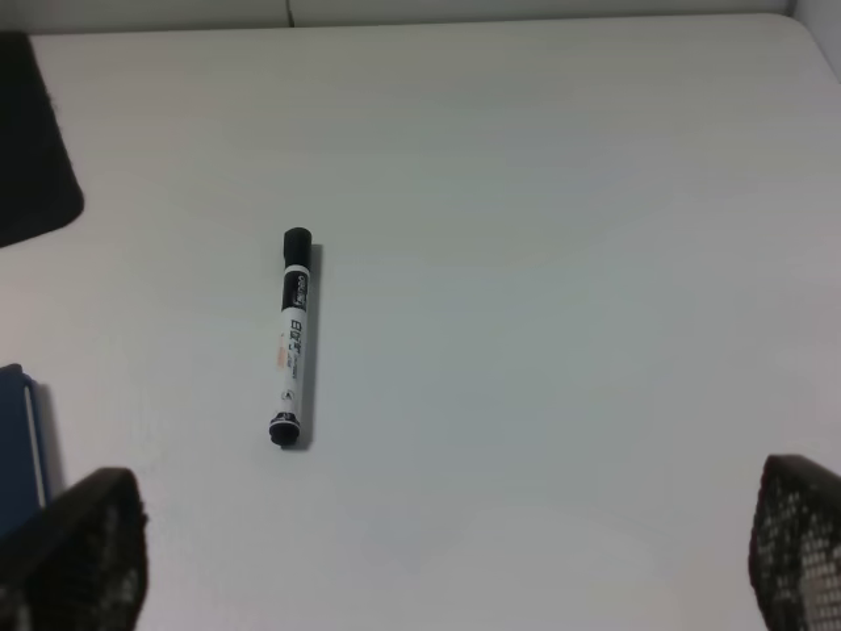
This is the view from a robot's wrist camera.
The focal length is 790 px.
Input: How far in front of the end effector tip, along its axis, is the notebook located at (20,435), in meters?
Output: 0.245 meters.
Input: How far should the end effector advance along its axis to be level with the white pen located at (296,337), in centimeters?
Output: 29.6 centimeters.
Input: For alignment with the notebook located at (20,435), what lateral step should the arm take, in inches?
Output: Left by 7.9 inches.
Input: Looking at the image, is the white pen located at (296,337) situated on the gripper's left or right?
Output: Left.
